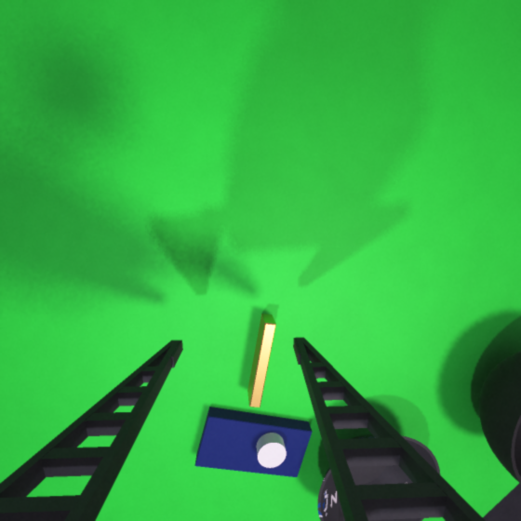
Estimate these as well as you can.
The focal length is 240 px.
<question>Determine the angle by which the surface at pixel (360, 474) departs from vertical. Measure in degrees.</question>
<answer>90</answer>
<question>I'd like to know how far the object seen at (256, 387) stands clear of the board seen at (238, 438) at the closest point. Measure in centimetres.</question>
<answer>1.9</answer>
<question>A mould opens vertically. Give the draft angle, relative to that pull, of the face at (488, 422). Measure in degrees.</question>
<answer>20</answer>
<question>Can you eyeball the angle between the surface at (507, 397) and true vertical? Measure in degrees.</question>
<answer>9</answer>
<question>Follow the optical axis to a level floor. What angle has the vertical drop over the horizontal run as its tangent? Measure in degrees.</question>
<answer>79</answer>
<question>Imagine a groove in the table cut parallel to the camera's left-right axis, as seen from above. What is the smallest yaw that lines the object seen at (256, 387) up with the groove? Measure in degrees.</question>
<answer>80</answer>
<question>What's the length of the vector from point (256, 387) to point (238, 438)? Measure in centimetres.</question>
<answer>5.1</answer>
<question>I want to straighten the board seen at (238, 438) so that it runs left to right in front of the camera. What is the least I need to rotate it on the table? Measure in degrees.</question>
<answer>15</answer>
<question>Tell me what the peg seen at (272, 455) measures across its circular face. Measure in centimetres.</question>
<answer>2.2</answer>
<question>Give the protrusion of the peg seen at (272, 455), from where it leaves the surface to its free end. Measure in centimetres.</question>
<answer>0.9</answer>
